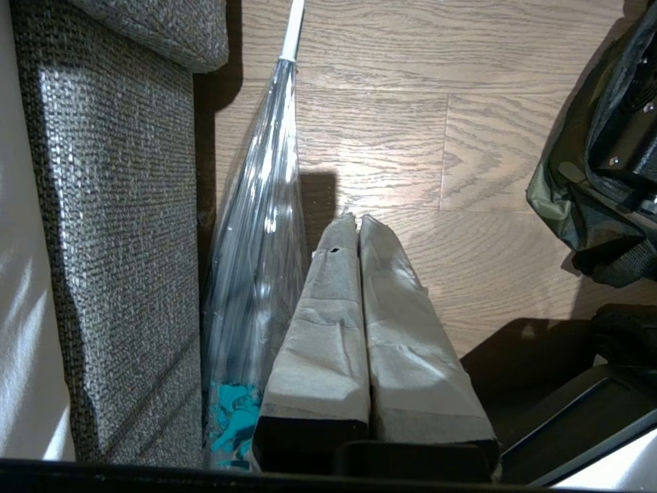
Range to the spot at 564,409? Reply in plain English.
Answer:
The distance between the lens and the spot at 564,409 is 14.3 inches.
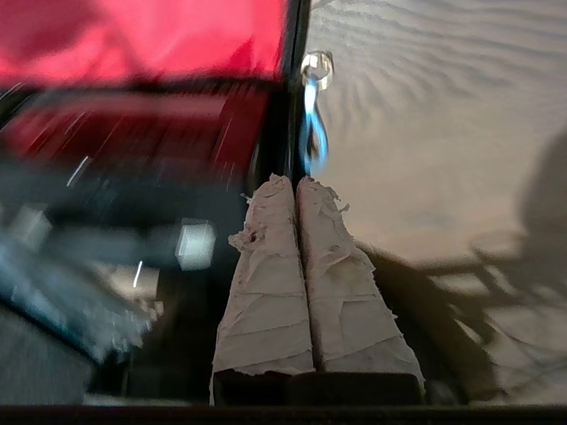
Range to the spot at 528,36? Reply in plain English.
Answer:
The distance between the lens and the spot at 528,36 is 13.8 inches.
